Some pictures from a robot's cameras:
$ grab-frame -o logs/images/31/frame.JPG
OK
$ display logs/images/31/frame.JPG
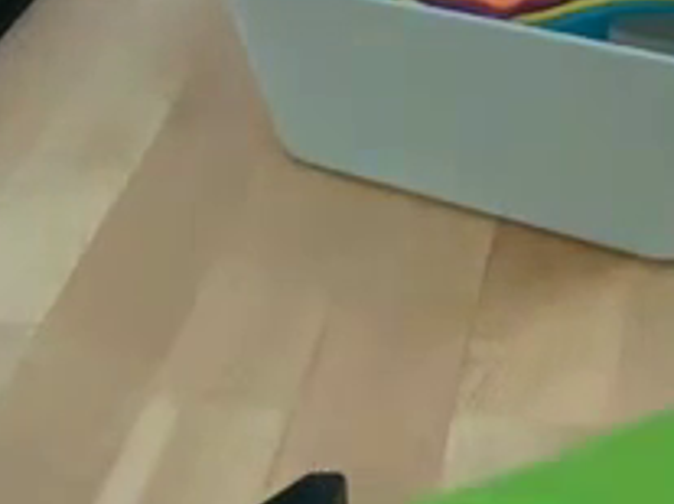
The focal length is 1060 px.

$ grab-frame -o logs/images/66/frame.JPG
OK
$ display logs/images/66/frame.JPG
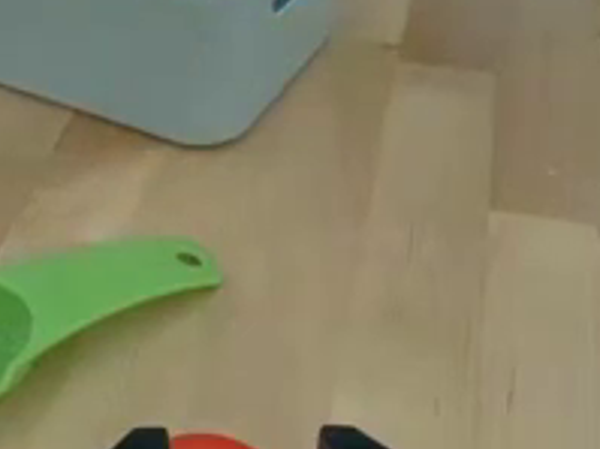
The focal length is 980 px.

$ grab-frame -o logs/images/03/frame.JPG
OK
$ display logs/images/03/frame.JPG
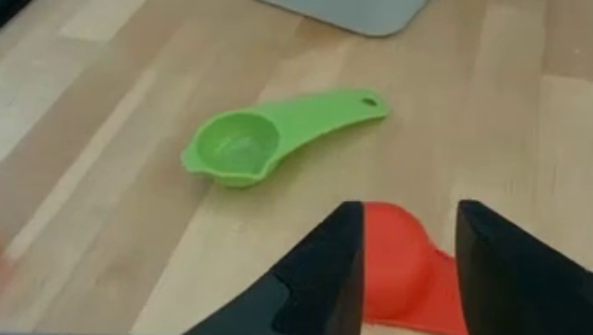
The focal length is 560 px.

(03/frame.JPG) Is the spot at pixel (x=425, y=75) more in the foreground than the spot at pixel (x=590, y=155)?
No.

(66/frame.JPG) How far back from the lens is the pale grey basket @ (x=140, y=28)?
Approximately 39.5 centimetres.

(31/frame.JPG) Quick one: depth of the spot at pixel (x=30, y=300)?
Approximately 36.7 centimetres.

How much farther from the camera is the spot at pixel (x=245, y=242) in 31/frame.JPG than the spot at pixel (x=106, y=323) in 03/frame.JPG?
7.5 centimetres.

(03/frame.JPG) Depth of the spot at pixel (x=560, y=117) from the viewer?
Approximately 35.1 centimetres.

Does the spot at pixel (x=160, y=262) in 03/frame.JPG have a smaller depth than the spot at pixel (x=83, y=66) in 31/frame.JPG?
Yes.

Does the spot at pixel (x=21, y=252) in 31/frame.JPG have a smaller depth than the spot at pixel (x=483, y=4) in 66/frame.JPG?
Yes.

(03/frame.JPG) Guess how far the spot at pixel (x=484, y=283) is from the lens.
Approximately 8.5 centimetres.

